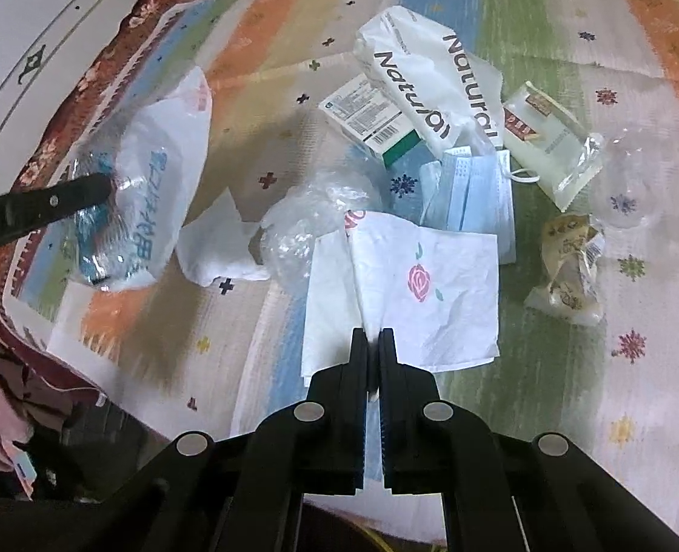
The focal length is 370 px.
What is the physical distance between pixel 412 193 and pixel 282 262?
12.4 cm

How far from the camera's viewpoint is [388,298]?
0.13m

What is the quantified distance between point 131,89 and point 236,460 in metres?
0.84

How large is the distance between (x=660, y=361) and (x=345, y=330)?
0.22m

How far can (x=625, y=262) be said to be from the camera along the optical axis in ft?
0.70

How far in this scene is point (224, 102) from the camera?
1.517 feet

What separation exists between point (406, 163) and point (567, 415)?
243 mm

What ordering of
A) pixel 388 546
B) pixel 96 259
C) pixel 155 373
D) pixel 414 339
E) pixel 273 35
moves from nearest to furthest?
1. pixel 414 339
2. pixel 96 259
3. pixel 388 546
4. pixel 155 373
5. pixel 273 35

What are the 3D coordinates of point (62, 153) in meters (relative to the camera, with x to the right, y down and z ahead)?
(-0.666, -0.272, 0.667)

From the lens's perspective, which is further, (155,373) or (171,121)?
(155,373)

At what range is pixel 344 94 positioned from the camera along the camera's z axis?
1.110 feet

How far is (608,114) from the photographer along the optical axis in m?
0.25

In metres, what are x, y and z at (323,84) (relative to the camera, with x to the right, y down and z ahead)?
(-0.022, -0.223, 0.397)

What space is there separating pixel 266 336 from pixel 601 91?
1.270ft

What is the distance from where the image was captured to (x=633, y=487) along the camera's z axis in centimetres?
15.9

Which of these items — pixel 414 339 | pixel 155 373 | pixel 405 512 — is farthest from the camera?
pixel 155 373

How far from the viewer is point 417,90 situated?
0.24 m

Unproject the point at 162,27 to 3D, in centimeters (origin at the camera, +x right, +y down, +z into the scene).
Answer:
(-49.3, -64.8, 75.2)

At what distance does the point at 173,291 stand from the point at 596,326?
37.6cm

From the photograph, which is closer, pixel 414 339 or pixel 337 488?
pixel 337 488

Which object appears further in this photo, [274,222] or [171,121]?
[274,222]

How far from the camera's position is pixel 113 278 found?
184mm

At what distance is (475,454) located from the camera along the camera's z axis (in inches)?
2.51
